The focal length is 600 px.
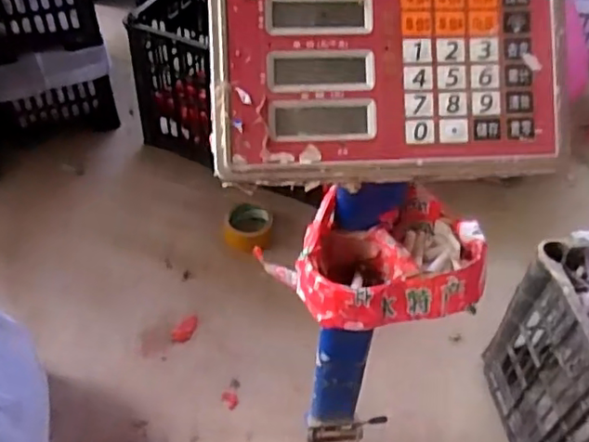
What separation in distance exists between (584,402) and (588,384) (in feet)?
0.07

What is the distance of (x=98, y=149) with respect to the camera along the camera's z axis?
4.040 ft

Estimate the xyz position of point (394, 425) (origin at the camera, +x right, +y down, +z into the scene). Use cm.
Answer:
(14.6, 30.0, 88.6)

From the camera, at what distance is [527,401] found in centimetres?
82.7

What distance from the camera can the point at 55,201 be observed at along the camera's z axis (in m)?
1.13

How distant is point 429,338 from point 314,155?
673mm

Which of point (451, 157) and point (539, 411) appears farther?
point (539, 411)

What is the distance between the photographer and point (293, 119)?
1.310 feet

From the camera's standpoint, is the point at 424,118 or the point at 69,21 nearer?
the point at 424,118

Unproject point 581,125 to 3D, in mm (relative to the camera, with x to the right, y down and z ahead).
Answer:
(609, -202, 1285)

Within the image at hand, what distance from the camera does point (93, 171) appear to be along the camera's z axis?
3.929 feet

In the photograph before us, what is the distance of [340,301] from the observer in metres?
0.46

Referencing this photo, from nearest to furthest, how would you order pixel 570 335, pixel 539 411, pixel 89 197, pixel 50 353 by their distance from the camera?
pixel 570 335, pixel 539 411, pixel 50 353, pixel 89 197

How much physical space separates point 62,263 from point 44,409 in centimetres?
34.2

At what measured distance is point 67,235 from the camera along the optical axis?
3.553 ft

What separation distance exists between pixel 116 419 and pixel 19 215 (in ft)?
1.48

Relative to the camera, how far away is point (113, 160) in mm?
1223

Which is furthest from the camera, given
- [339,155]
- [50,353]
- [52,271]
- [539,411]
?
[52,271]

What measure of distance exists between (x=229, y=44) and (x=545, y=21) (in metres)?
0.21

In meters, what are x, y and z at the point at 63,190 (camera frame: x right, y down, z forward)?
(-0.441, -0.058, 1.154)

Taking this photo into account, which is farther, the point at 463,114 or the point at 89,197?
the point at 89,197

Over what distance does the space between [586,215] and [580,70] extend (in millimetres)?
277

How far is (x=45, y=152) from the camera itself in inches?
47.39
